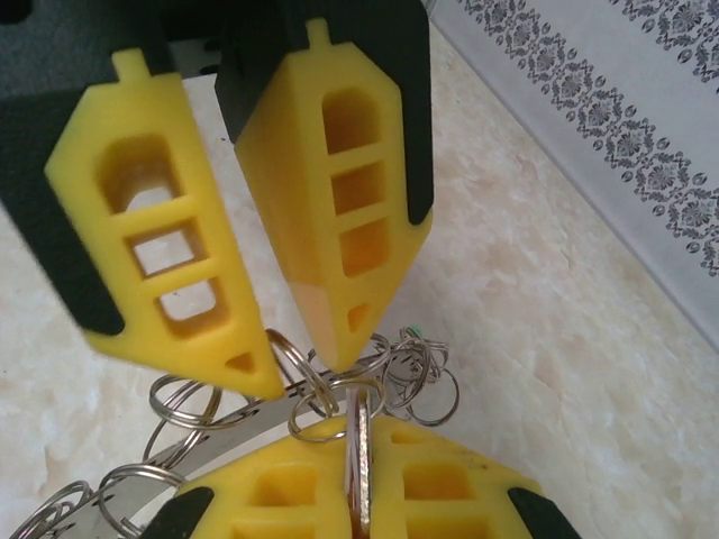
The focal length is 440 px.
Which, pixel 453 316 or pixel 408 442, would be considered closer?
pixel 408 442

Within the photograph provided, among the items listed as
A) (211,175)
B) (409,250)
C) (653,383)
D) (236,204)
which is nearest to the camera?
(211,175)

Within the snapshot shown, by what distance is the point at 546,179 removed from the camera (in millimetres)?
587

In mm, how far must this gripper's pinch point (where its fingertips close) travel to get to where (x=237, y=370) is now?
32

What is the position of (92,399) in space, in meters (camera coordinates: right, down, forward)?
(-0.163, 0.076, 0.267)

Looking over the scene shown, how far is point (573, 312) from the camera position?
0.46 meters

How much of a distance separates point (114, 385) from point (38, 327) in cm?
6.2

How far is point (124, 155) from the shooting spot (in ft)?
0.21

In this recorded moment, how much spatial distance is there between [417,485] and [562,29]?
0.72 m

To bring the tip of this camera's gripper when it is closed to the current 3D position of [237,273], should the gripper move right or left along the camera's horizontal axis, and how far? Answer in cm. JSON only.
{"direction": "left", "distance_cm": 2.1}

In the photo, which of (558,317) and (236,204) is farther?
(558,317)

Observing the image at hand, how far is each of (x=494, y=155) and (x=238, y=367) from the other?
56.1cm

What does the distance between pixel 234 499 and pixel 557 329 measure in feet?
1.42

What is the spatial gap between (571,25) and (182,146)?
705 millimetres

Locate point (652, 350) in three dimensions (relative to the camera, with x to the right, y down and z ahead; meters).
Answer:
(0.311, 0.082, 0.465)

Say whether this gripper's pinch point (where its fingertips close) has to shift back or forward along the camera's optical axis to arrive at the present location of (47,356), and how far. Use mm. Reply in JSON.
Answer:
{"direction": "forward", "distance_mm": 178}

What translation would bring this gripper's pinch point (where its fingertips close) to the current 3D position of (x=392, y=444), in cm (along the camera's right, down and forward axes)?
(0.5, -0.5, -1.6)

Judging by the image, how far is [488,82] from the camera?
701mm

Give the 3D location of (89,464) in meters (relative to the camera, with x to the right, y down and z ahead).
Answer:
(-0.154, 0.108, 0.248)

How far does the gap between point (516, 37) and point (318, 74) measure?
73.2 centimetres

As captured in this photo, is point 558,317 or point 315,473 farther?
point 558,317

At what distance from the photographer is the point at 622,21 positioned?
0.55 meters

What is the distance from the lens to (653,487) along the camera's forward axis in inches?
14.48

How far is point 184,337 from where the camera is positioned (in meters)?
0.07

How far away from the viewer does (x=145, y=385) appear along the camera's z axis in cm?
28.1

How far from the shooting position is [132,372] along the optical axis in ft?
0.93

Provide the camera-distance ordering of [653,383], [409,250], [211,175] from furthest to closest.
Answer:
[653,383] > [409,250] > [211,175]
